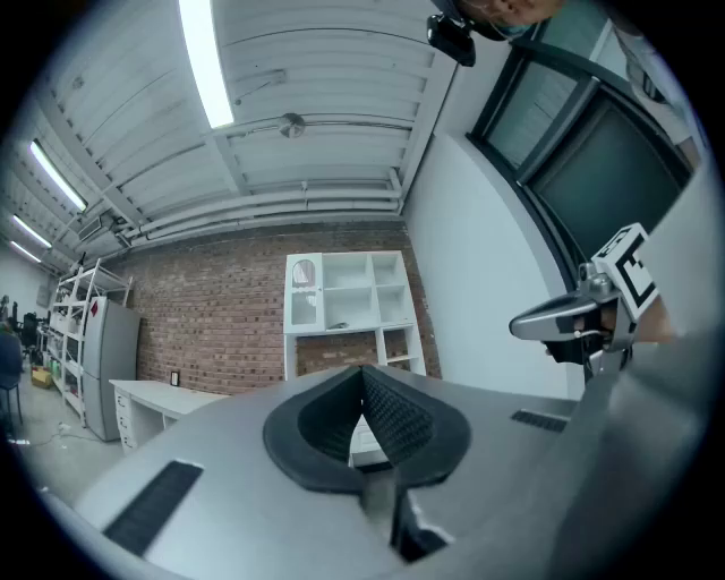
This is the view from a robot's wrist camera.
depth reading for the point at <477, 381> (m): 1.06
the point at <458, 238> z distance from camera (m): 1.24
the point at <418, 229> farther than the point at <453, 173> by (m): 0.67
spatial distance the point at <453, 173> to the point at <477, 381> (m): 1.66
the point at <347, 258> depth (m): 1.54
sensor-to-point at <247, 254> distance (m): 1.70
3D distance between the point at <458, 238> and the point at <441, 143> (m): 0.90
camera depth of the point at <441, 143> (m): 1.18
